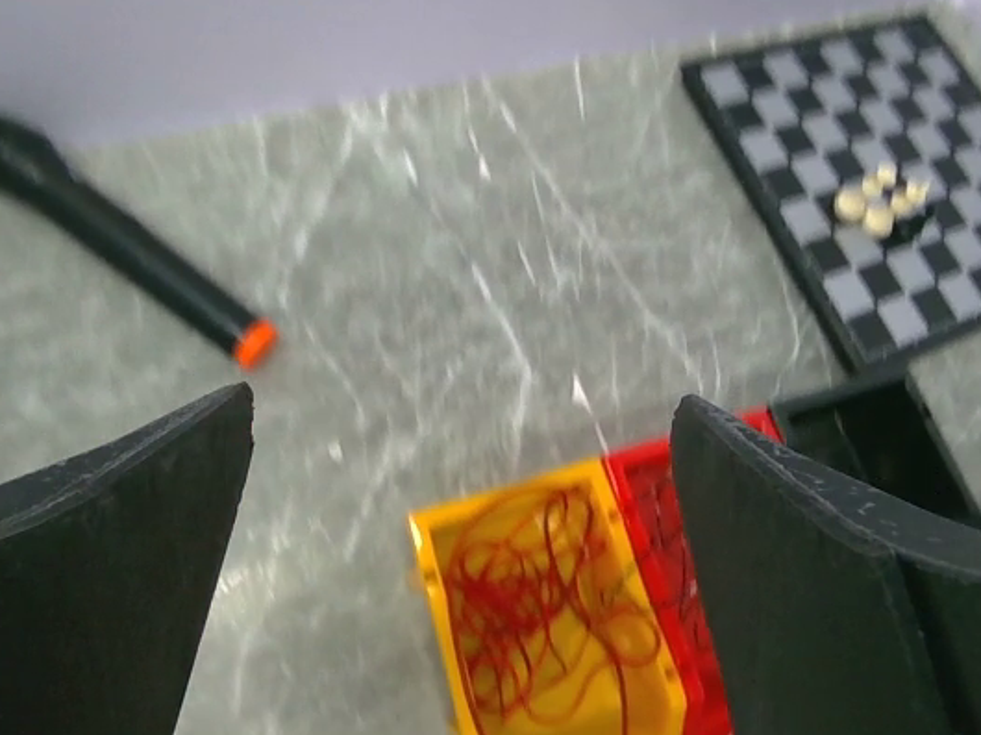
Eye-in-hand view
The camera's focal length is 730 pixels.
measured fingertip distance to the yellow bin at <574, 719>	0.378 m
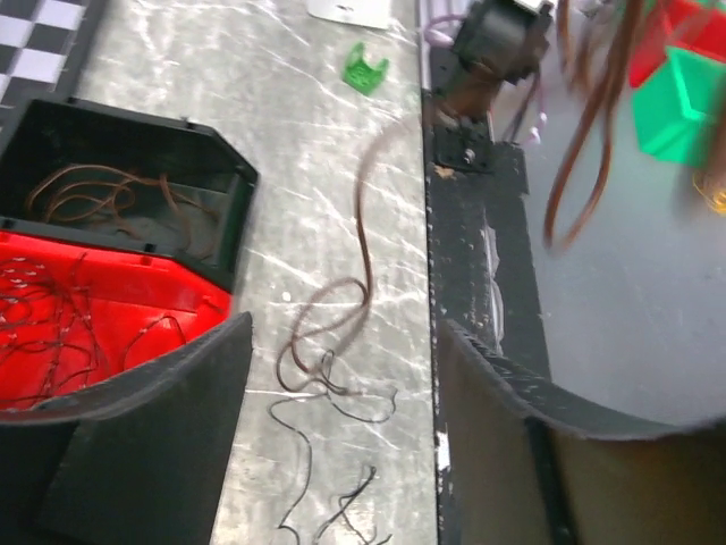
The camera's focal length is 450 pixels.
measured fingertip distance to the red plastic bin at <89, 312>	0.289 m
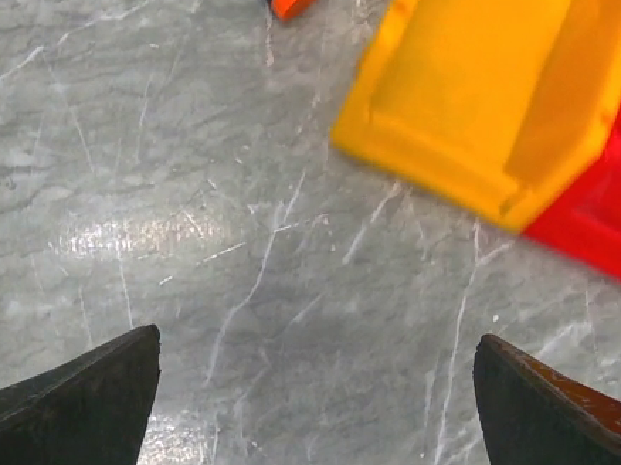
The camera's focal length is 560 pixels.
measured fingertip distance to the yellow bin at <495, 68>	0.242 m
